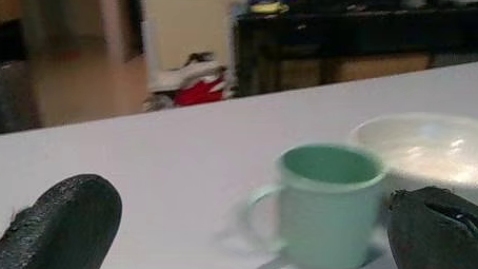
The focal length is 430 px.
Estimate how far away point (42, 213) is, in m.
0.076
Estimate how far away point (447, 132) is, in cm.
45.2
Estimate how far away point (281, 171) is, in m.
0.335
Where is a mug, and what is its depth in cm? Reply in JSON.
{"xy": [328, 206], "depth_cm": 31.6}
